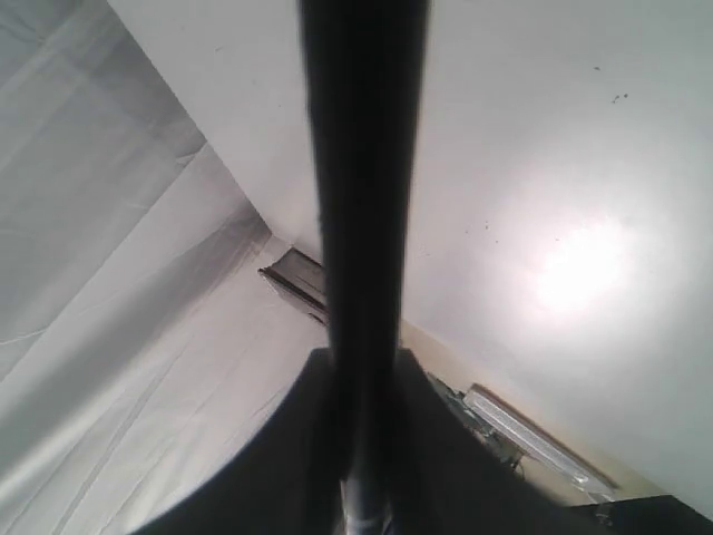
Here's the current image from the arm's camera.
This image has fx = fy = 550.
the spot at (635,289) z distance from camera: 34 centimetres
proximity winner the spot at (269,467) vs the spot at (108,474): The spot at (269,467)
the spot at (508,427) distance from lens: 98 centimetres
